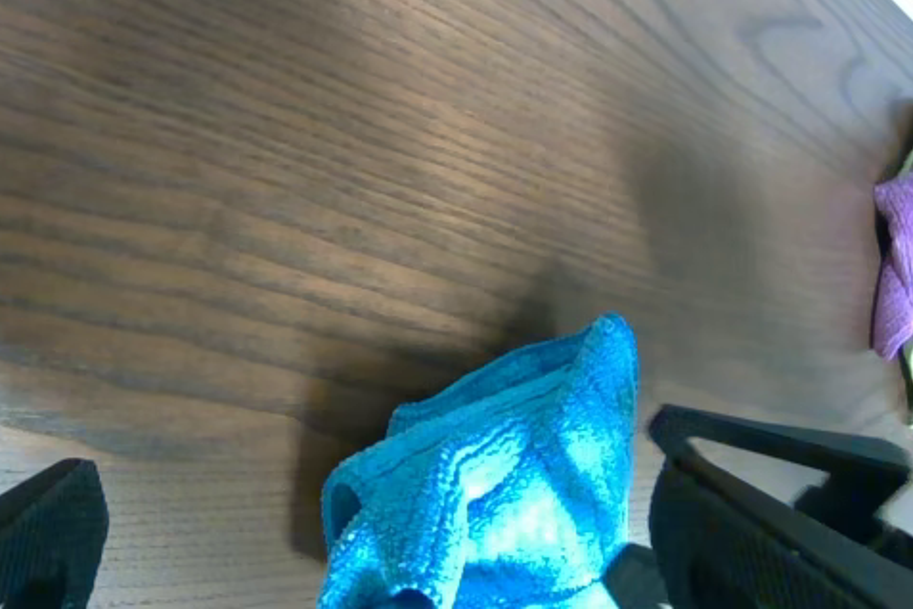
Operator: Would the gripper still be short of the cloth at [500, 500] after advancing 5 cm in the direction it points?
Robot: yes
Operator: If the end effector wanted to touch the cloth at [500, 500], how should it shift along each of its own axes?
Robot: 1.6 in to the right, 2.9 in down and 2.6 in forward
